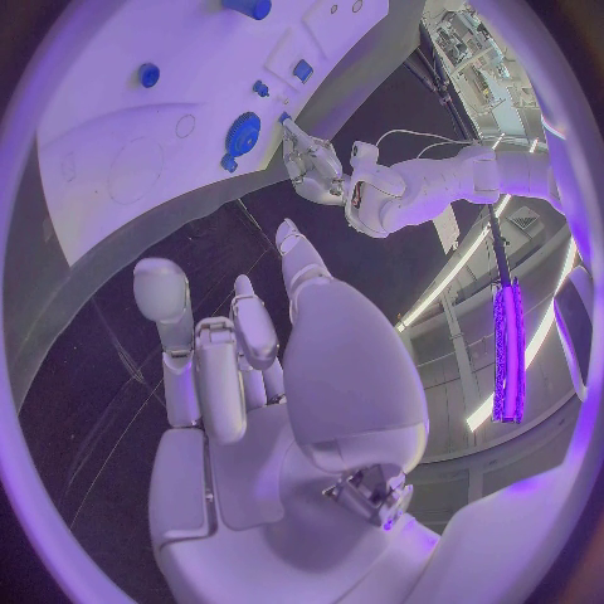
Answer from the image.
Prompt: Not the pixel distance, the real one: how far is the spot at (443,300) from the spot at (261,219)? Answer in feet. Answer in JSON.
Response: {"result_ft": 9.4}

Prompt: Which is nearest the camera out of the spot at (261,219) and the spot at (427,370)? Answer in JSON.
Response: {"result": "spot at (261,219)"}

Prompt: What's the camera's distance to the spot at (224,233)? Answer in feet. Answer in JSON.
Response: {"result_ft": 2.7}

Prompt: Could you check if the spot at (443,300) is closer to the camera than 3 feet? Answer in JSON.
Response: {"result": false}

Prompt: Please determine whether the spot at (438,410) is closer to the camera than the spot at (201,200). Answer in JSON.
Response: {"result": false}

